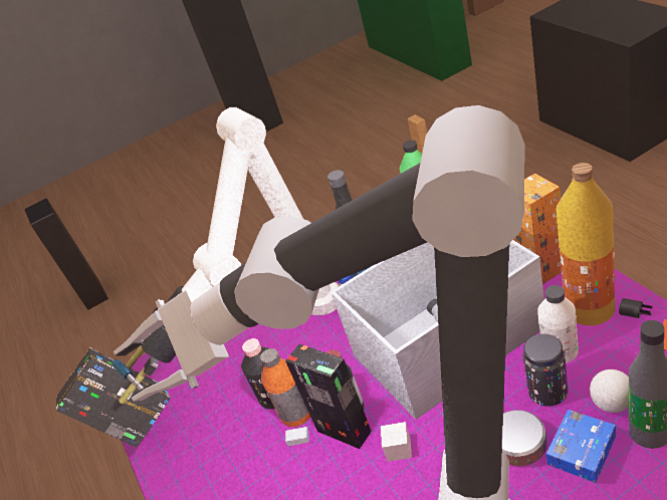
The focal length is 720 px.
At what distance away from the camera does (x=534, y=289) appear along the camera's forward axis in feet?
4.02

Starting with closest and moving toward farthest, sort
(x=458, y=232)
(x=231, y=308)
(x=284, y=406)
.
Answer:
(x=458, y=232) < (x=231, y=308) < (x=284, y=406)

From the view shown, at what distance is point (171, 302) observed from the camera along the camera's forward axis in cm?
89.0

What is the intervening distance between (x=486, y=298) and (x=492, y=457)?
0.27 metres

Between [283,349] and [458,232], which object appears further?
[283,349]

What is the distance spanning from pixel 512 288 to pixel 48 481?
1.98m

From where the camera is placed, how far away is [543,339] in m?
1.12

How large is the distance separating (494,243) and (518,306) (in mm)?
660

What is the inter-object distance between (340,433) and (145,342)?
1.183 feet

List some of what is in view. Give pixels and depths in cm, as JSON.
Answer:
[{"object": "plug", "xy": [633, 308], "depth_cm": 124.0}, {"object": "bottle", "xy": [587, 248], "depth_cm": 115.6}, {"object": "block", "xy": [297, 436], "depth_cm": 123.3}]

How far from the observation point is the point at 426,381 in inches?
46.50

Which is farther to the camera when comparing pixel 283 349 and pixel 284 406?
pixel 283 349

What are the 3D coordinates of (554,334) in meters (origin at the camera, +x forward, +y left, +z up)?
(1.180, -0.366, -0.141)

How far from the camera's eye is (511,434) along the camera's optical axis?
1103 millimetres

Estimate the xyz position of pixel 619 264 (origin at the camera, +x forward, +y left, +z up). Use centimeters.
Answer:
(257.6, -103.5, -5.3)

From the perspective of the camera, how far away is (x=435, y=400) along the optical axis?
1217 mm

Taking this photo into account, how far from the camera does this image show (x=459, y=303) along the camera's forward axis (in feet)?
2.21

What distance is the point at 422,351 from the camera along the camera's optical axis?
1142 millimetres
